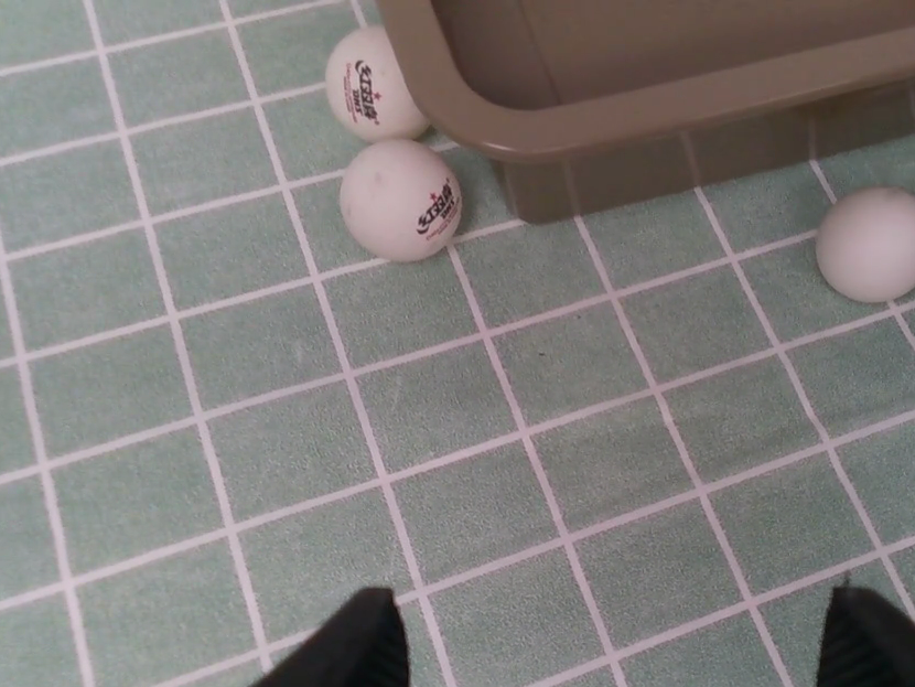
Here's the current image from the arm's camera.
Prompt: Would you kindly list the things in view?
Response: White balls, brown tray, green gridded surface, black gripper tips

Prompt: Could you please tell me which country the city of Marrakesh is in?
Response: Morocco

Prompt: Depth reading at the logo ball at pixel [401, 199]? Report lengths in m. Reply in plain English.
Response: The camera is separated from the logo ball at pixel [401, 199] by 0.323 meters.

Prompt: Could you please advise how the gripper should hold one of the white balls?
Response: Gently, with a light, centred grip

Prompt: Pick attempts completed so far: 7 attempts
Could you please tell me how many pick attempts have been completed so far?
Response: 7 attempts

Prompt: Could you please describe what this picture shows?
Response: Three white balls lie beside a brown plastic container on a green surface with a pale grid, with dark gripper tips at the bottom edge.

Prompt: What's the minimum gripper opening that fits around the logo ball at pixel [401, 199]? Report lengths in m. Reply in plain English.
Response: Side to side, the width of the logo ball at pixel [401, 199] is about 0.041 meters.

